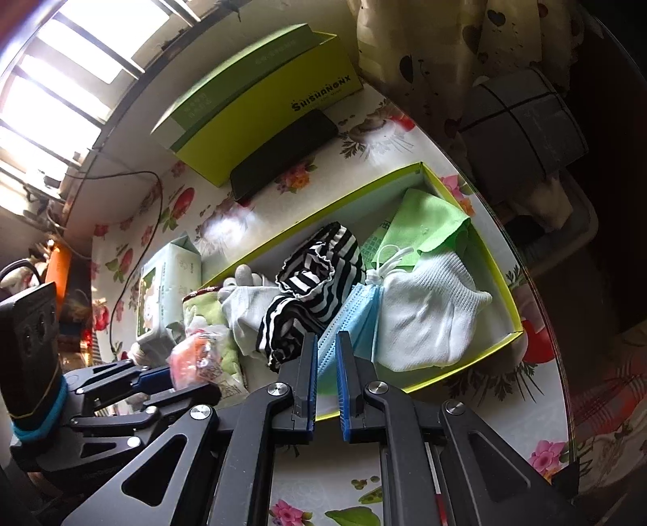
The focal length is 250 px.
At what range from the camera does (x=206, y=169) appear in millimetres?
317

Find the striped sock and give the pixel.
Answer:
[316,275]

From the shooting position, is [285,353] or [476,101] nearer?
[285,353]

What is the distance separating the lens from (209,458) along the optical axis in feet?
0.17

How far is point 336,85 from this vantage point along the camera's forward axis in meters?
0.28

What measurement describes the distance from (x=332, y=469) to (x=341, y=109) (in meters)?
0.42

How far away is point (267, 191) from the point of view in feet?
0.97

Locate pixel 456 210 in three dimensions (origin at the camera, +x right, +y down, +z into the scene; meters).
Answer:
(0.093, -0.045, 0.151)

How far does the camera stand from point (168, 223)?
1.320ft

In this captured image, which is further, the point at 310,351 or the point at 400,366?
the point at 400,366

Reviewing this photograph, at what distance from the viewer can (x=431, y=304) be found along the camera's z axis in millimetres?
145

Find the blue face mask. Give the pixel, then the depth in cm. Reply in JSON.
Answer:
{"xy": [352, 316], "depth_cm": 15.7}

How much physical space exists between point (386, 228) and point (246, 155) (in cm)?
24.8

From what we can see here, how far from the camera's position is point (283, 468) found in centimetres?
18.7

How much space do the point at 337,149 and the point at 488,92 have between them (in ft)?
1.29

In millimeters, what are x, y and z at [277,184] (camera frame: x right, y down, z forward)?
(-57, -113, 291)

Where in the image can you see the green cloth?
(429, 231)

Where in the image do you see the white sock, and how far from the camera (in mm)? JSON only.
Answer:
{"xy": [425, 316], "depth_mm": 146}

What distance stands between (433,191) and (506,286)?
10.0 centimetres

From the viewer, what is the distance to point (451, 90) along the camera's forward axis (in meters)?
0.25

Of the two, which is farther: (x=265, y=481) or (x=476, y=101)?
(x=476, y=101)
